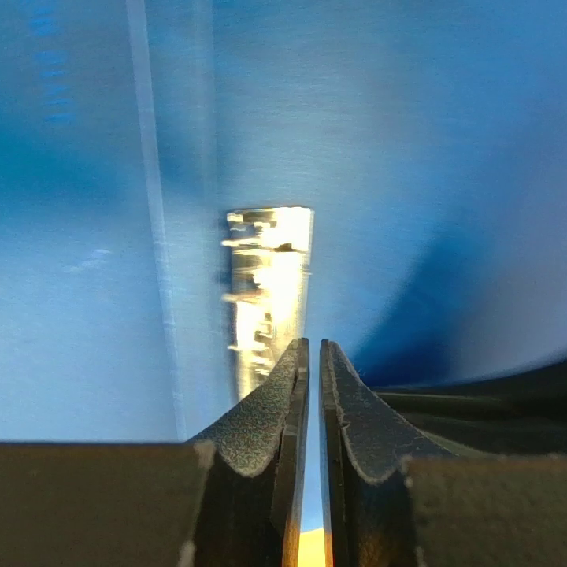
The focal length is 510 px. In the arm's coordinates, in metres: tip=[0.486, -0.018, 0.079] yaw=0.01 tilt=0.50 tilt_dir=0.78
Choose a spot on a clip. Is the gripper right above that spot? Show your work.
Clip: pixel (267, 278)
Where the gripper would land: (257, 260)
Error right in the picture ≈ 0.004 m
Error up in the picture ≈ -0.009 m
Picture right, in the arm's axes = (cos(yaw), sin(yaw)) = (cos(0.01), sin(0.01)) = (1.000, 0.010)
Picture up, in the arm's axes = (-sin(yaw), cos(yaw)) = (-0.010, 1.000)
Move = error right × picture right + error up × picture up = 0.004 × (1.000, 0.010) + (-0.009) × (-0.010, 1.000) = (0.004, -0.009) m
Target = tip + move = (0.486, -0.018) + (0.004, -0.009) = (0.490, -0.027) m
Distance to move = √(0.004² + (-0.009)²) = 0.010 m
Lined up (within 0.02 m)? 0.010 < 0.02, so yes
